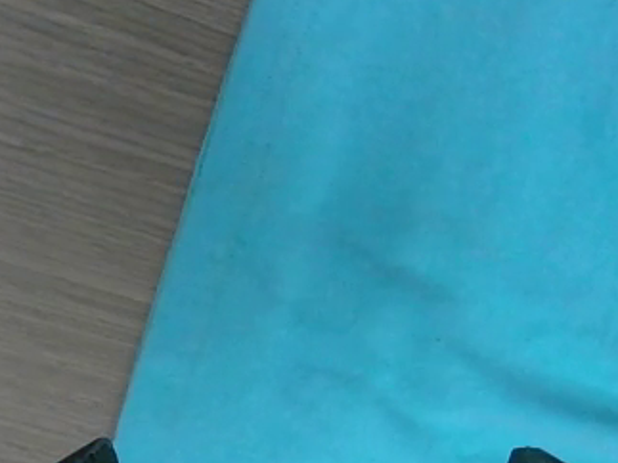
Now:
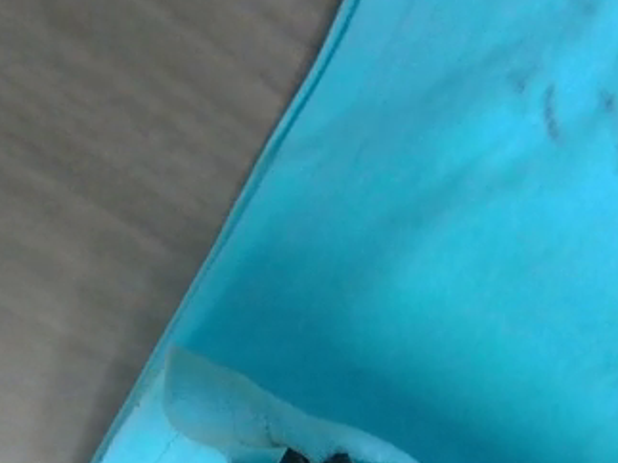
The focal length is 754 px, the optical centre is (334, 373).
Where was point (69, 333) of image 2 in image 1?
[117, 145]
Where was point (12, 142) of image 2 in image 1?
out of view
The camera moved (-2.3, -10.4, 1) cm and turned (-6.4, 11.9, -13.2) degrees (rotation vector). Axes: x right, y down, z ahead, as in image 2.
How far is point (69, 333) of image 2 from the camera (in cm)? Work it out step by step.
In image 1: (117, 145)
Lens distortion: small
With the camera's turn undone = (117, 145) rotated by (6.4, -11.9, 13.2) degrees = (-2, -43)
Disparity in y = -43 - 333 = -376 px
Pixels from centre = -43 - 373 = -416 px
Depth = (focal length * move down - pixels from centre * move ahead) / disparity = (754 * (-10.4) - (-416) * 1) / (-376) = (-7841.6 - (-416)) / (-376) = -7425.6 / (-376) = 19.7 cm
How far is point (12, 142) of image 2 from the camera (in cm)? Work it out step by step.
In image 1: out of view, so can't triangulate
Depth ≈ 17.8 cm
